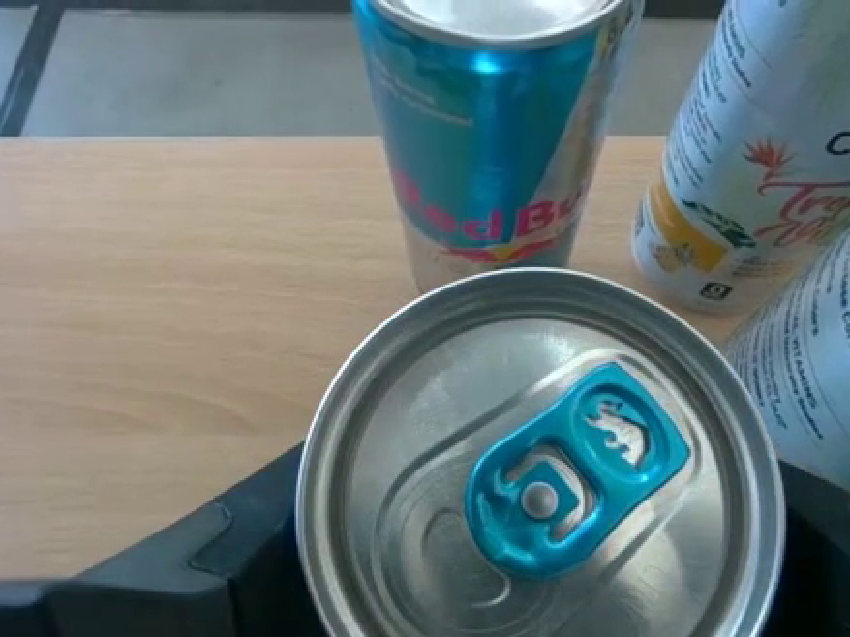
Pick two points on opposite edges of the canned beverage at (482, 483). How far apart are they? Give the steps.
Real size ≈ 5.5 cm
Opposite edges: (301, 483), (779, 483)
Size in the image = 779 − 301 = 478 px
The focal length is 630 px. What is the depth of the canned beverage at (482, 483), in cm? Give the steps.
Depth = focal length × real size ÷ size in the image = 630 × 5.5 ÷ 478 = 7.2 cm
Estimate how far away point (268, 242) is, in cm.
23.3
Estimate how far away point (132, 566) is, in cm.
6.0
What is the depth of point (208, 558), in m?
0.06
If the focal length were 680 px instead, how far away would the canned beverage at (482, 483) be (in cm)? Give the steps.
Depth = focal length × real size ÷ size in the image = 680 × 5.5 ÷ 478 = 7.8 cm
